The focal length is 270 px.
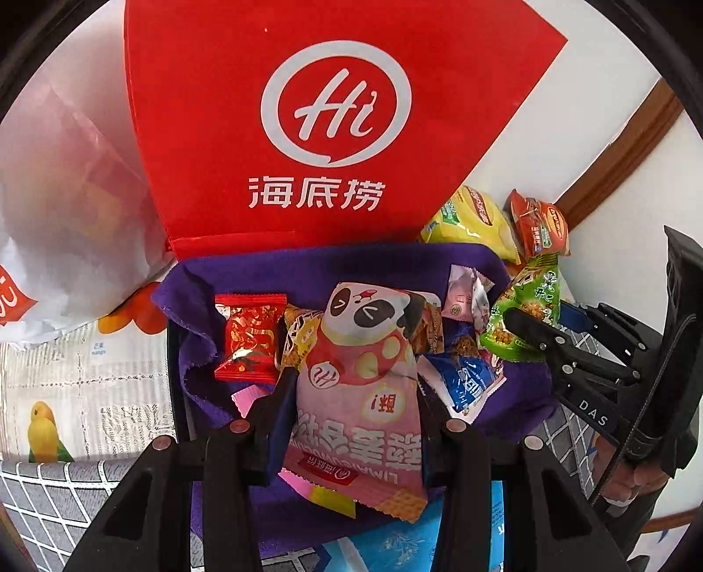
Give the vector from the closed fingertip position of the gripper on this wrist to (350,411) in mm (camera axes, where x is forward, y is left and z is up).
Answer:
(-50, -1, 2)

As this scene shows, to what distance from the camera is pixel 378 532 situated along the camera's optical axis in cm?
11.8

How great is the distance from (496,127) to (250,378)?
0.806ft

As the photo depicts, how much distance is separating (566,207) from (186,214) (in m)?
0.670

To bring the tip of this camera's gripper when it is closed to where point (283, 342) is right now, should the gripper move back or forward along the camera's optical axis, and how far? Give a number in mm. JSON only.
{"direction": "forward", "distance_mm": 61}

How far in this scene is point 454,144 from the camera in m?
0.149

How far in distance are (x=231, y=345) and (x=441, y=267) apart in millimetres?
218

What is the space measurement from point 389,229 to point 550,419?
0.961 feet

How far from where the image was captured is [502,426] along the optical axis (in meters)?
0.213

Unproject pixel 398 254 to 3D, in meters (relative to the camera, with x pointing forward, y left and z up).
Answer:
(0.248, -0.048, 0.048)

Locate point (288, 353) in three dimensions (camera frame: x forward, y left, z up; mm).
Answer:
(163, 36, -29)

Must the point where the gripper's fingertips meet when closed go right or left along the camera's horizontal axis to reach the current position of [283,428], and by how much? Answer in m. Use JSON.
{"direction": "left", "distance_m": 0.021}

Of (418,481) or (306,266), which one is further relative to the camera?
(306,266)

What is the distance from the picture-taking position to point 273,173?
0.491 ft

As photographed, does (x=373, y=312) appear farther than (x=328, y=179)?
No

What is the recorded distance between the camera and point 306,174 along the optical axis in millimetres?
157

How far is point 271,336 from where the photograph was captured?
185 millimetres

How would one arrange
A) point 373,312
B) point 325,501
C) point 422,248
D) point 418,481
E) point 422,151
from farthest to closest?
point 422,248, point 422,151, point 325,501, point 373,312, point 418,481

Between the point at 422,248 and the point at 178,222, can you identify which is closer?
the point at 178,222

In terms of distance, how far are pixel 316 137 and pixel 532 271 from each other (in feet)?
0.545

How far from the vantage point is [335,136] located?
0.443ft

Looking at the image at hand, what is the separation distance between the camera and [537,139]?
0.273m

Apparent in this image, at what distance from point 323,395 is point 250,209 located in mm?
141

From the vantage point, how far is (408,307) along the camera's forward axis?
88 mm

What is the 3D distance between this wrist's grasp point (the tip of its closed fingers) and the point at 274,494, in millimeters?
108

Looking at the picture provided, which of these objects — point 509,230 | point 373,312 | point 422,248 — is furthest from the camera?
point 509,230

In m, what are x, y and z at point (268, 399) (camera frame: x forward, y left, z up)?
(0.088, 0.027, -0.033)
